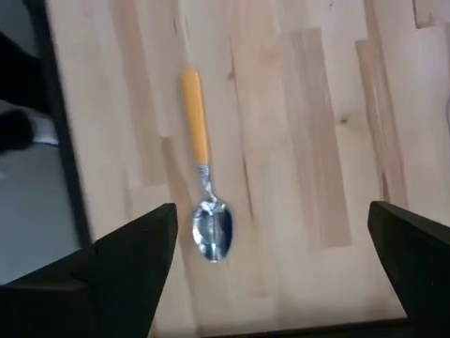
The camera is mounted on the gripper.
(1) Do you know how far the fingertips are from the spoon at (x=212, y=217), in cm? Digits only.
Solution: 20.6
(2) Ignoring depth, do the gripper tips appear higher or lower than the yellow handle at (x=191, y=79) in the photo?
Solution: lower
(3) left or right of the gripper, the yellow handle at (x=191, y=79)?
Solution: left
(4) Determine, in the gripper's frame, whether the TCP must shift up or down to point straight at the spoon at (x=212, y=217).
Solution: down
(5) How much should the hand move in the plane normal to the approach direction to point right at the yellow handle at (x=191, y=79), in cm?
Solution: left: 7.1 / up: 3.0
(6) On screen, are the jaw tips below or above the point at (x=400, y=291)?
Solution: above
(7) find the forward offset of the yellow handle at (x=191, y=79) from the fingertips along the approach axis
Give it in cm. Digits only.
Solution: 22.3
